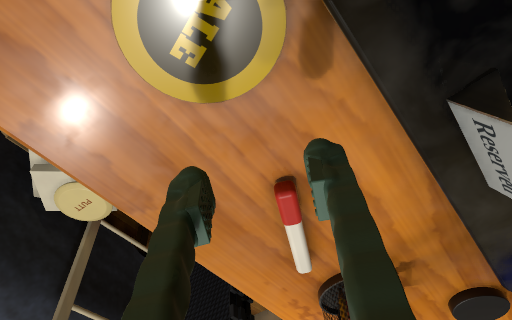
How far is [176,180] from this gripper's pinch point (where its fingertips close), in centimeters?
3.9

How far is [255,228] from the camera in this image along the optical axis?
1.027 feet

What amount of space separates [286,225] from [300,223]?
0.49 inches

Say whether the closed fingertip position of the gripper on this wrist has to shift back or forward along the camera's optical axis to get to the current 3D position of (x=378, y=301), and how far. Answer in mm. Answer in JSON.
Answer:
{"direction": "back", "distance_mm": 97}

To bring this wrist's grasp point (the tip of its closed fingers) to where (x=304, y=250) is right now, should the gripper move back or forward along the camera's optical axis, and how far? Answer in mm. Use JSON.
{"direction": "forward", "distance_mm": 141}

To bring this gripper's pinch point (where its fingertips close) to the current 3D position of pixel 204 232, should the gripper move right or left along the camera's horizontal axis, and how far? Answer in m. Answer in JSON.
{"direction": "left", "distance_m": 0.022}

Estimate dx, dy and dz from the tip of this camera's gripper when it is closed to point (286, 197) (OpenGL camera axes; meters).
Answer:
(0.022, -0.019, -0.094)

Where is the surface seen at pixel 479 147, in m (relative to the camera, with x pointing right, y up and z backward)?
(0.148, 0.008, -0.237)

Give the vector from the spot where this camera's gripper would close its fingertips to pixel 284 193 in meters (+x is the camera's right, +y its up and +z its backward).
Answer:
(0.020, -0.016, -0.093)

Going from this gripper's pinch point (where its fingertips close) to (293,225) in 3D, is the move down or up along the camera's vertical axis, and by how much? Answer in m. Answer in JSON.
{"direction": "down", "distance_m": 0.045}

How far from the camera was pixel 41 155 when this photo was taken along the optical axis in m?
0.247

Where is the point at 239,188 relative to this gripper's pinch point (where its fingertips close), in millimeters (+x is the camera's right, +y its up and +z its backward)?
(-14, -14, -107)

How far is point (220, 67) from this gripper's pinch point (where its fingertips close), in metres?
0.078

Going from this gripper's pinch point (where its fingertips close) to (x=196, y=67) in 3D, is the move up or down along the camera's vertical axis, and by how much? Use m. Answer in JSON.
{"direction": "up", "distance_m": 0.064}

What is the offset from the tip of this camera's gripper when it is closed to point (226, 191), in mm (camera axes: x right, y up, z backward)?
(-24, -16, -108)

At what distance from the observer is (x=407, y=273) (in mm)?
379

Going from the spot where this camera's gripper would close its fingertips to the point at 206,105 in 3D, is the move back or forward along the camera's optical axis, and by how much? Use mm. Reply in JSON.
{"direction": "forward", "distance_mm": 58}

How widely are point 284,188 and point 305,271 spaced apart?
0.109 meters

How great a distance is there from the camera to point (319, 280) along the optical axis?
14.73 inches
